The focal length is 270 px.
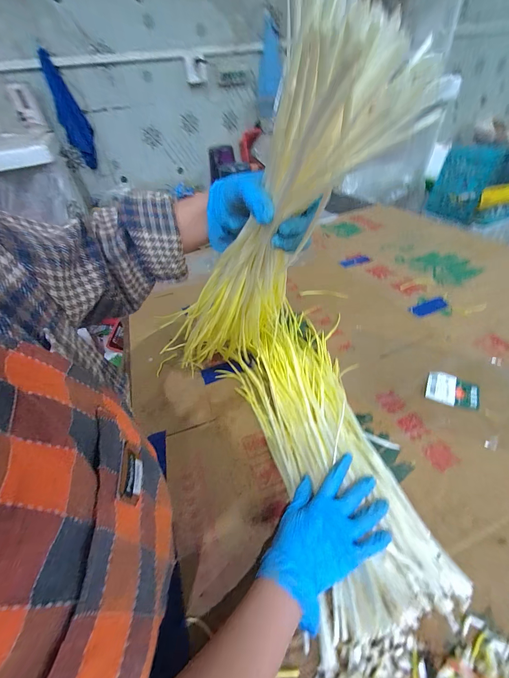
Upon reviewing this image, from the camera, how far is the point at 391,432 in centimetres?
46.1

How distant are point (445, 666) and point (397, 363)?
1.347 ft

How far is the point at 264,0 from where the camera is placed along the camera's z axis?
1114mm

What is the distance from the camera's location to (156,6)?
38.50 inches

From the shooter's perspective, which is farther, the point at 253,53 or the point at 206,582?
the point at 253,53

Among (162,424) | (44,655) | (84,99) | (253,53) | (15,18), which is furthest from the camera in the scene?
(253,53)

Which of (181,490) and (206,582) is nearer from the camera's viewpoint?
(206,582)

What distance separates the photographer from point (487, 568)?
0.323 metres

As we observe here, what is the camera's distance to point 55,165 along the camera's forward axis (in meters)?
0.915

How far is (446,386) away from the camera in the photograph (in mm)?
497

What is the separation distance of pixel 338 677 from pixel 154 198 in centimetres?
53.5

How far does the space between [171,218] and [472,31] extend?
255.1 cm

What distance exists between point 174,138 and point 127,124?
0.201 m

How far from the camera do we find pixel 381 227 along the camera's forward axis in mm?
1091

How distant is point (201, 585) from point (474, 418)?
0.478 meters

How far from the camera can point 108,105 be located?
3.666 feet

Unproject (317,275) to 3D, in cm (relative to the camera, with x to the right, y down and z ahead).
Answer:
(19.1, -19.2, 82.4)

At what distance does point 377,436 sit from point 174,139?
58.25 inches

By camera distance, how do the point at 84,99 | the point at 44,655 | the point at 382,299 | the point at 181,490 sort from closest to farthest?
1. the point at 44,655
2. the point at 181,490
3. the point at 382,299
4. the point at 84,99

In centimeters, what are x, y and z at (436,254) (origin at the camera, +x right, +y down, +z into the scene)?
(58.9, -27.5, 88.1)

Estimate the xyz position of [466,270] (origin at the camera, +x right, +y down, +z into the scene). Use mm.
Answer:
(614, -197, 786)

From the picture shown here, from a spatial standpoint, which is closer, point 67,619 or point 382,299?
point 67,619

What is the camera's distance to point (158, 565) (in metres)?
0.228
